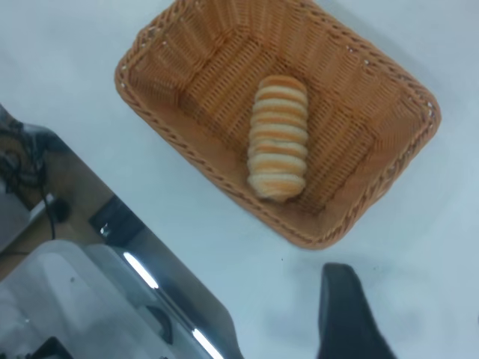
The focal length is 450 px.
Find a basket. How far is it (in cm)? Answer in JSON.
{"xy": [352, 97], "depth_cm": 51.0}
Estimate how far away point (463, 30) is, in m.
0.53
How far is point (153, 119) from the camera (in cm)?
46.1
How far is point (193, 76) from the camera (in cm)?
54.8
